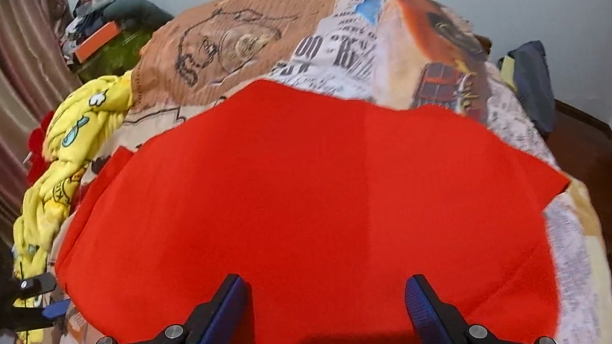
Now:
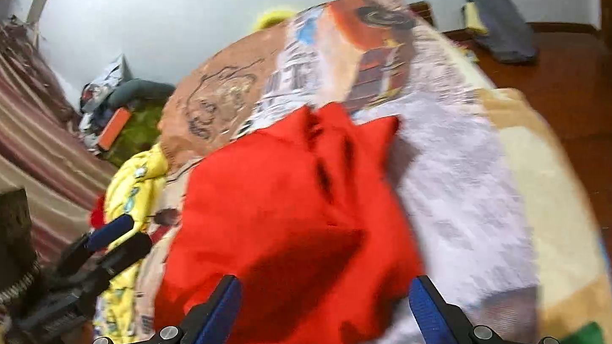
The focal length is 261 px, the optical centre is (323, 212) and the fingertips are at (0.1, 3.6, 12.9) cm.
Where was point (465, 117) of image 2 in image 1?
[560, 207]
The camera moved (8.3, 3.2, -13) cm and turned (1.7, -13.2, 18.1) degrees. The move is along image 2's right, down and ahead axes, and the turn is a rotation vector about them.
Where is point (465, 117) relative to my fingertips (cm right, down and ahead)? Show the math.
Same point in image 1: (560, 207)
Lens distortion: too large to triangulate
Depth: about 24.5 cm
Right of the camera: about 15.8 cm
Down from the camera: about -10.6 cm
Offset = (right, down, depth) - fingertips = (15.8, -10.6, 24.5) - (0.1, 3.6, 12.9) = (15.7, -14.2, 11.6) cm
Between the fingers? no
